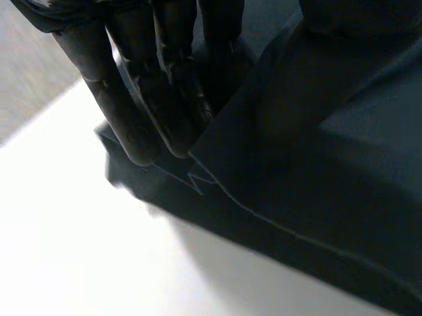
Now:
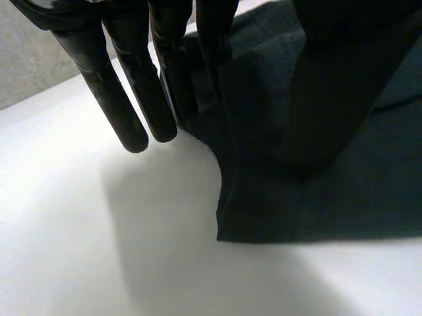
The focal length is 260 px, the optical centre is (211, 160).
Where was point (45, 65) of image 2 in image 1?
[39, 89]
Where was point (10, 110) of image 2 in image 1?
[22, 132]
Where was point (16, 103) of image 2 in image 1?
[25, 125]
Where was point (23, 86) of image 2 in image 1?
[26, 110]
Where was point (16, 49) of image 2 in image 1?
[13, 82]
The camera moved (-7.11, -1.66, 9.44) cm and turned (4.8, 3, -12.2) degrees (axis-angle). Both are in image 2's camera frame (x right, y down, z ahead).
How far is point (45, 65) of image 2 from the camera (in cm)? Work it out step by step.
In image 1: (39, 89)
Lens distortion: small
Corrected for the turn = (39, 89) rotated by (-4.8, -3, 12.2) degrees = (41, 74)
Parallax in y = 74 - 65 = 9 px, too small to triangulate
Depth ≈ 48.1 cm
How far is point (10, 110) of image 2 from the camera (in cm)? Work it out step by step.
In image 1: (22, 132)
Lens distortion: small
Corrected for the turn = (22, 132) rotated by (-4.8, -3, 12.2) degrees = (11, 111)
Parallax in x = 11 - 10 = 1 px, too small to triangulate
Depth ≈ 46.2 cm
